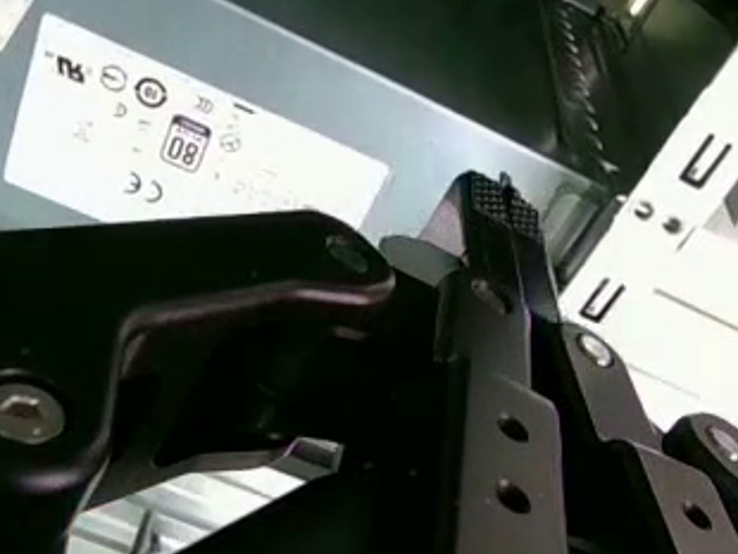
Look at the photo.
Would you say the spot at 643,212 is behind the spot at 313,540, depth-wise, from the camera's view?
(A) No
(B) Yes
B

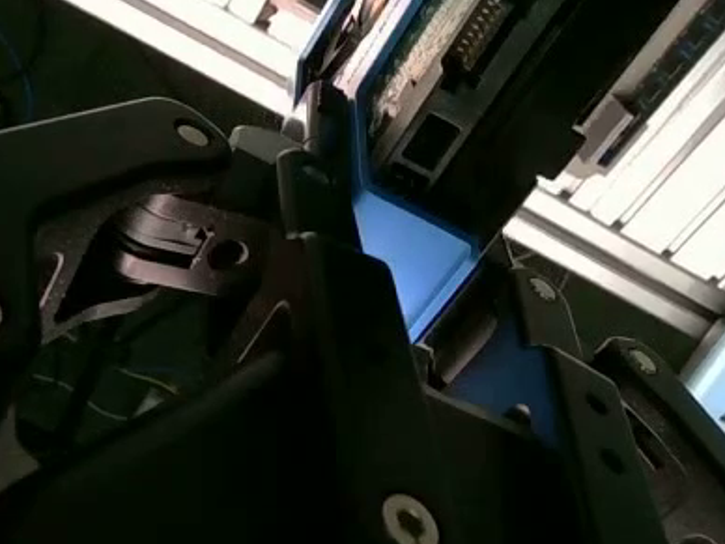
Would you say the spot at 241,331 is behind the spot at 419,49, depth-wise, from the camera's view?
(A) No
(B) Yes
A

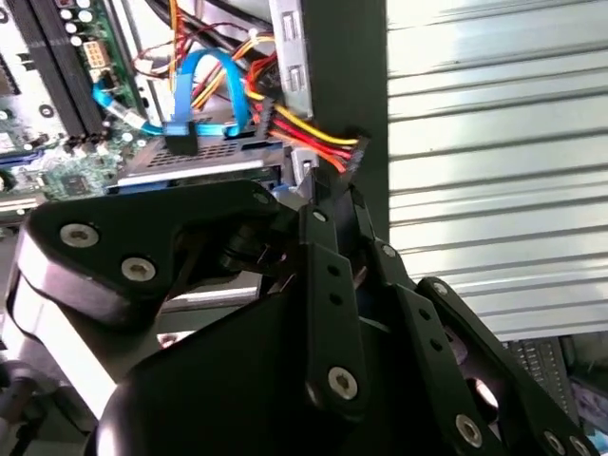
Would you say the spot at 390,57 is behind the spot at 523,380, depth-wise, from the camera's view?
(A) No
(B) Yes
B

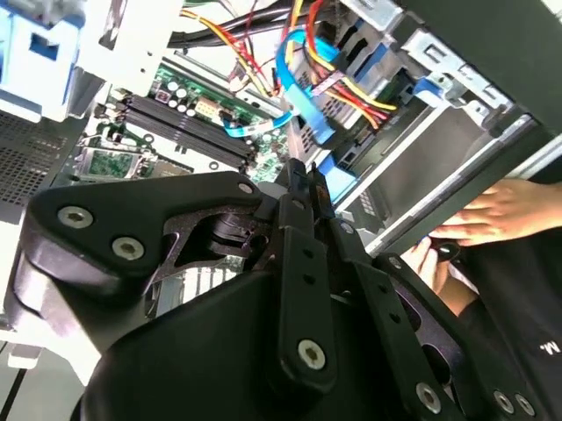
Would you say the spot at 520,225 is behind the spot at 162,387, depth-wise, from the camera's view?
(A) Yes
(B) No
A

